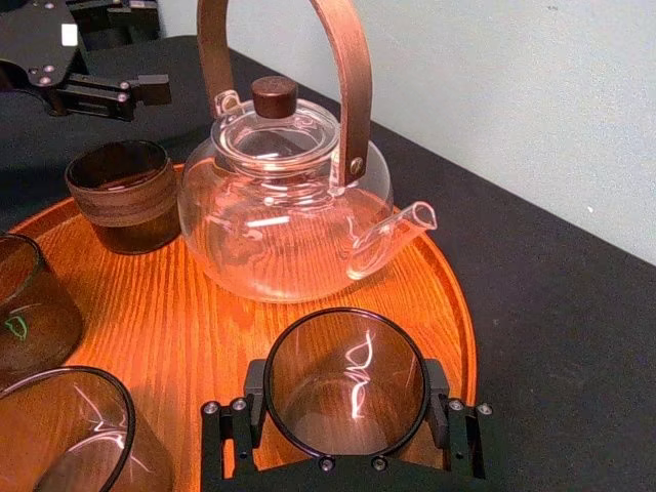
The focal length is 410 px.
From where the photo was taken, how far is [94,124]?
466mm

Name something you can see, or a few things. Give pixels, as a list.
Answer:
- glass [346,379]

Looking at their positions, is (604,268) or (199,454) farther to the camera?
(604,268)

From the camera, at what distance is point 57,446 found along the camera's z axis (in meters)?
0.19

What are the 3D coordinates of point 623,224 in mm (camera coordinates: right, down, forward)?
(229, -21, 313)

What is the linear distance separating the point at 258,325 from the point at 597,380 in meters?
0.20

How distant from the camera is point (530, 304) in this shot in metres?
0.27

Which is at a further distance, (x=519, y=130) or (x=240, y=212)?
(x=519, y=130)

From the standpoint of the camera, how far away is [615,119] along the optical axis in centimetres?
28.6

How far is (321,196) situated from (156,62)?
1.812 feet

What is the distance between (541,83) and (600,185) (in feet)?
0.30

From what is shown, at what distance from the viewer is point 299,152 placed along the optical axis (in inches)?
9.06

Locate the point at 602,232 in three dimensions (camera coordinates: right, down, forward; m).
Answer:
(0.223, -0.016, 0.329)

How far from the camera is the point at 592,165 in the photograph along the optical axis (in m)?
0.31

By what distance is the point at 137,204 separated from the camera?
0.901ft

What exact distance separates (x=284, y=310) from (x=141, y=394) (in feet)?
0.31

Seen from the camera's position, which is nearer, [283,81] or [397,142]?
[283,81]

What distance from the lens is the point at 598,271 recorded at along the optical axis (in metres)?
0.29
